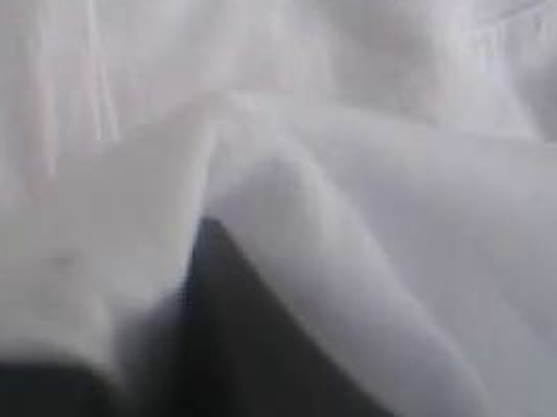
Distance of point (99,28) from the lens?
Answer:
24.2 centimetres
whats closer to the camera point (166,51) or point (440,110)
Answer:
point (166,51)
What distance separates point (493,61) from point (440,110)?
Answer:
2.7 centimetres
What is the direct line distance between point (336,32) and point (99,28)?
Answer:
7.3 centimetres
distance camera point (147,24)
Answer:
25.3 centimetres
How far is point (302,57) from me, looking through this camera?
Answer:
27.9 centimetres
